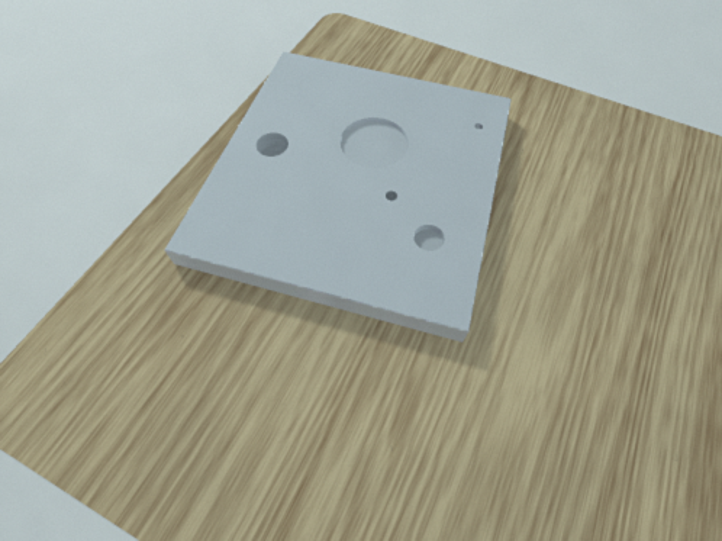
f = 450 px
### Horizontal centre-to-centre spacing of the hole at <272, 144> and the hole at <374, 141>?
6 centimeters

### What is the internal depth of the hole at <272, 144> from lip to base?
1 centimeter

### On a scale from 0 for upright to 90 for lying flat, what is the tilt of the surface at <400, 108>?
90°

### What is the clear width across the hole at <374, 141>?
4 centimeters

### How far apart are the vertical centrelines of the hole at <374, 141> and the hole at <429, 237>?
7 centimeters

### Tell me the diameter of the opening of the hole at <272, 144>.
2 centimeters

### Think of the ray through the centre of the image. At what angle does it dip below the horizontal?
62°

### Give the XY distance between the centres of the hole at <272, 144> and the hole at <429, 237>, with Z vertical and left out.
11 centimeters

